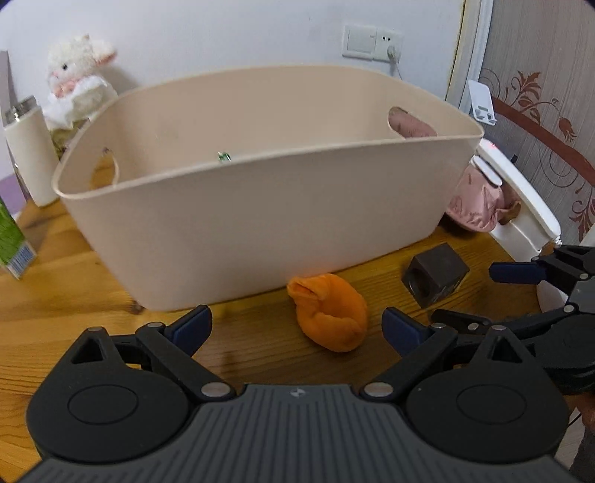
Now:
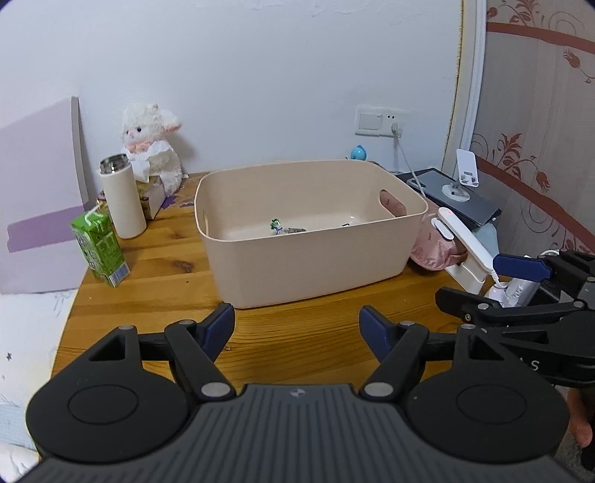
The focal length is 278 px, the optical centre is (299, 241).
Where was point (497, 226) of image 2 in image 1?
hidden
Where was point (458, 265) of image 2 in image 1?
[503, 224]
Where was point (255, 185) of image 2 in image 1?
[196, 105]
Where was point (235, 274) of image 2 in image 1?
[125, 259]
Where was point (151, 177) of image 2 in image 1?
[77, 122]
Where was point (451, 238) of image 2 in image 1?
[498, 183]
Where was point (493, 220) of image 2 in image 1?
hidden
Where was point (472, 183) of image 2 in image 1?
[489, 120]
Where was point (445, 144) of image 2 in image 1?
[449, 78]
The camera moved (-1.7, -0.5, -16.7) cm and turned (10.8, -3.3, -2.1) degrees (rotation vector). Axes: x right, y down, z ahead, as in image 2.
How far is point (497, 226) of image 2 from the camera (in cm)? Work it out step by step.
In image 1: hidden, so can't triangulate
Depth by eye ≈ 78.3 cm
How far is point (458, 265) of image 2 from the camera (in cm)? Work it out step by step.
In image 1: (503, 224)
Lens distortion: too large to triangulate
Depth by eye ≈ 40.6 cm
